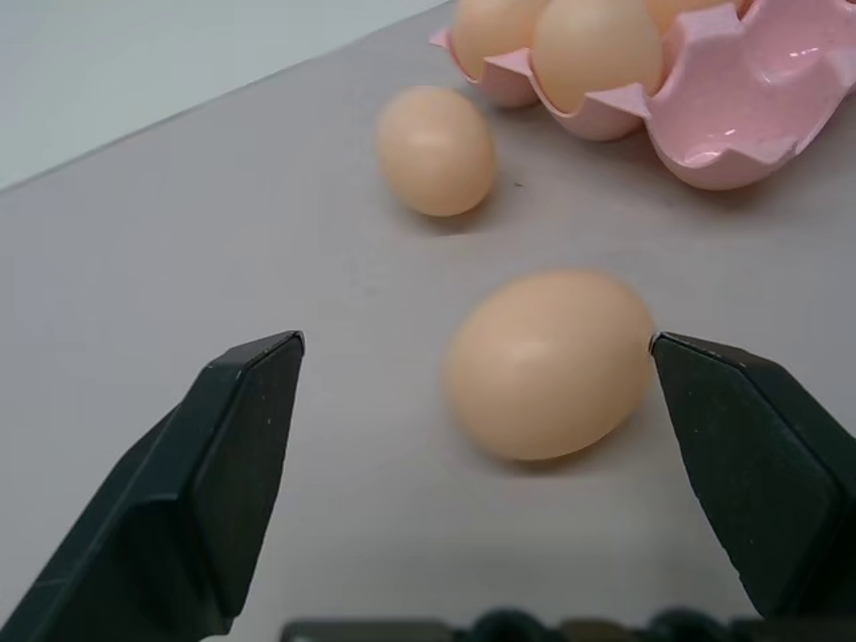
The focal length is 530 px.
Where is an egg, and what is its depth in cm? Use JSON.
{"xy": [551, 367], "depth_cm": 10.0}
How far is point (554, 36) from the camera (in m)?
0.158
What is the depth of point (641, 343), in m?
0.108
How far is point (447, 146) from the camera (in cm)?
15.6
